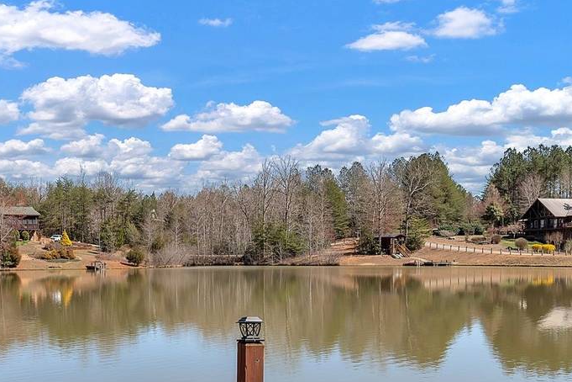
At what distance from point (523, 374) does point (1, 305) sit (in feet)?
70.7

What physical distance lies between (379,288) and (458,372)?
26495 millimetres

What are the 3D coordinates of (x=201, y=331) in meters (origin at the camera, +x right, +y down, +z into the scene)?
(-2.55, 4.26, 21.18)

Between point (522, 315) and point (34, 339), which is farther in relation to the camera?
point (522, 315)

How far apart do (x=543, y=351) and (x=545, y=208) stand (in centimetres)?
6961

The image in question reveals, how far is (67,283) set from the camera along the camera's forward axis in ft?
147

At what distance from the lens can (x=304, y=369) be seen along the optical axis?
1506 cm

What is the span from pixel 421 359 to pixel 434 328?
6.18 metres

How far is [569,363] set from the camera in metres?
16.7

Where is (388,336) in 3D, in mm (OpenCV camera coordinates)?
(2820, 4139, 20549)

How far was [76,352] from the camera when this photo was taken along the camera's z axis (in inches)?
651

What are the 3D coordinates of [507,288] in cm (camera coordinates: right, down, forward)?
(1214, 558, 4233)

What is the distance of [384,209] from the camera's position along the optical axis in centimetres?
7955

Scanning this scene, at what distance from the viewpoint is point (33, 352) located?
16.4 metres

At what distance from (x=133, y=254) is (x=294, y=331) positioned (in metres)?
48.2

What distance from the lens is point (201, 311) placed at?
90.2ft

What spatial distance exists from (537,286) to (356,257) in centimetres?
3177

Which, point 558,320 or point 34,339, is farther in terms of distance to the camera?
point 558,320

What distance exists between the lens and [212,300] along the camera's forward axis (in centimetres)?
3250

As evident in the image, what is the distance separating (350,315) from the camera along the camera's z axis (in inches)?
1023
